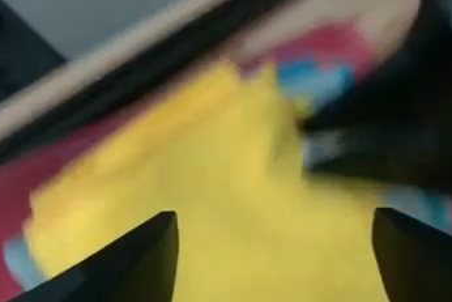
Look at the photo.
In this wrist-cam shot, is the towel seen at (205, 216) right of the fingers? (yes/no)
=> No.
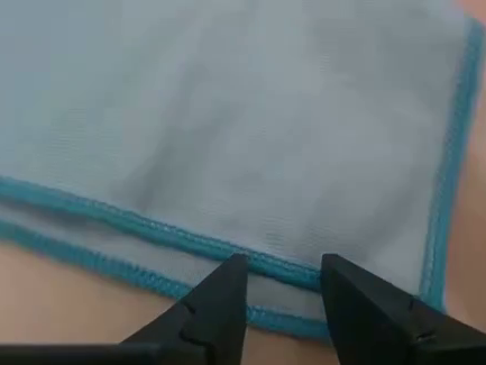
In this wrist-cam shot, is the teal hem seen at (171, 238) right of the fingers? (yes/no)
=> No.
